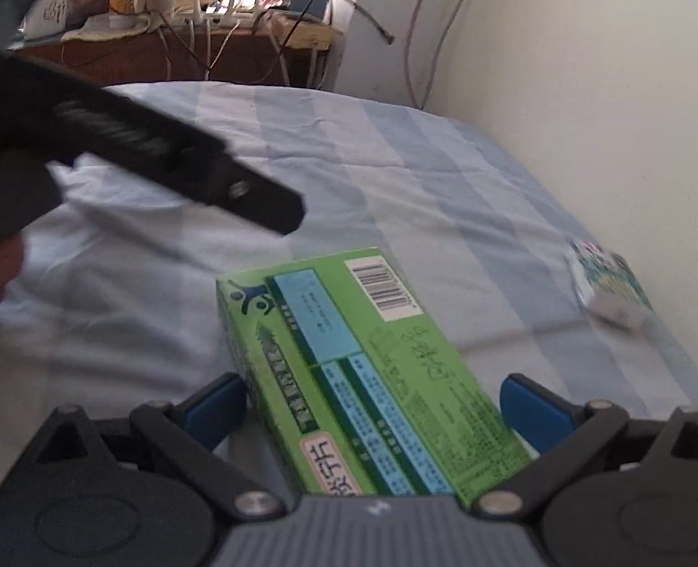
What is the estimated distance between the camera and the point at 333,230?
0.789 feet

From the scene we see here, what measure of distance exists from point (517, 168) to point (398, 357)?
35.6 cm

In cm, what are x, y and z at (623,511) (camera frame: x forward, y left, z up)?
(4.5, -4.1, -3.5)

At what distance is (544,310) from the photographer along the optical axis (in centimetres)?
23.3

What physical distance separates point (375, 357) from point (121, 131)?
10.2 centimetres

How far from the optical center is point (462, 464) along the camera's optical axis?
0.11 metres

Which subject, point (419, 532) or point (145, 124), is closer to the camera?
point (419, 532)

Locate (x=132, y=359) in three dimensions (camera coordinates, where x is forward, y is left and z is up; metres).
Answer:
(0.149, 0.088, -0.030)

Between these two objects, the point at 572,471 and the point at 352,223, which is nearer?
the point at 572,471

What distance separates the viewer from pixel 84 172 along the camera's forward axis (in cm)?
23.2

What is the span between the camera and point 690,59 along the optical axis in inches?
8.64

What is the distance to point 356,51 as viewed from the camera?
1.885 feet

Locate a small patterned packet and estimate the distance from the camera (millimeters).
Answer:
[610, 288], 236 millimeters

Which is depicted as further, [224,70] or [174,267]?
[224,70]

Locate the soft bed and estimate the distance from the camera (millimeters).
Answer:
(424, 169), 335 millimeters

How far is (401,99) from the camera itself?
2.099ft

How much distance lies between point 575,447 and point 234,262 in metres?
0.17

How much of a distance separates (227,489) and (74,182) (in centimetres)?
24.7

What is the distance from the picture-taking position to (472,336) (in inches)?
7.95

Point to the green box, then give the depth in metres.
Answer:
(363, 374), 0.124 metres
